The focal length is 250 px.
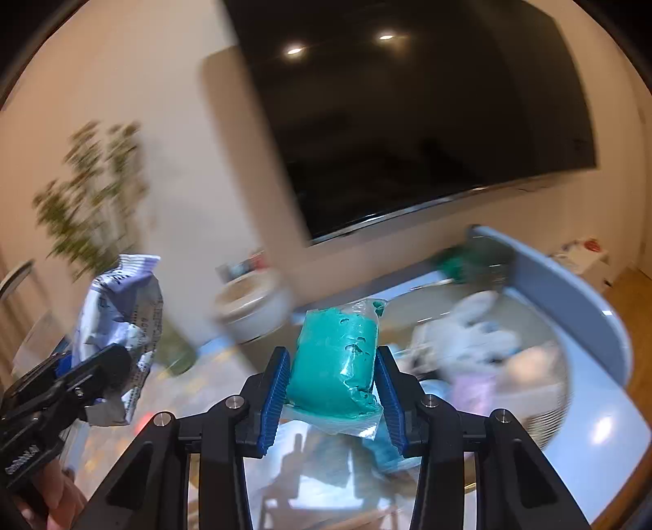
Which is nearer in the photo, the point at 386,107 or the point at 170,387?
the point at 386,107

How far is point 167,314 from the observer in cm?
45.7

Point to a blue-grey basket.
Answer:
(543, 401)

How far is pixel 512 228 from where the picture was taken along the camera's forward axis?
1.741ft

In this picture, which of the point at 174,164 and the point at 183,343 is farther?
the point at 183,343

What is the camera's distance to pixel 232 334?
7.52 inches

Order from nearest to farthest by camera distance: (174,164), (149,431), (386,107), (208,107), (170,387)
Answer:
(149,431)
(386,107)
(208,107)
(174,164)
(170,387)

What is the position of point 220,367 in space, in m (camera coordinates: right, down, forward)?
(-0.206, 0.152, 0.431)

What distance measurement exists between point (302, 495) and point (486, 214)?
63.6cm

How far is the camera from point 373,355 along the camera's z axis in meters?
0.100

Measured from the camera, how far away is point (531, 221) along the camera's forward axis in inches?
20.88

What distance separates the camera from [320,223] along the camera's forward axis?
0.358m

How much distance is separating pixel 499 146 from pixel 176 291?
710mm

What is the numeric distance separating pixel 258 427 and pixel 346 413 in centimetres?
3.8

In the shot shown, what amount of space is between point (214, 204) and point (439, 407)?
45.8 centimetres

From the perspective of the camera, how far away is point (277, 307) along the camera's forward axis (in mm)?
198

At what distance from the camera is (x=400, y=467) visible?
0.484 feet

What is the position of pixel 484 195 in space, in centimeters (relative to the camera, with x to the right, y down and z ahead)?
(36.3, -21.7, 47.5)
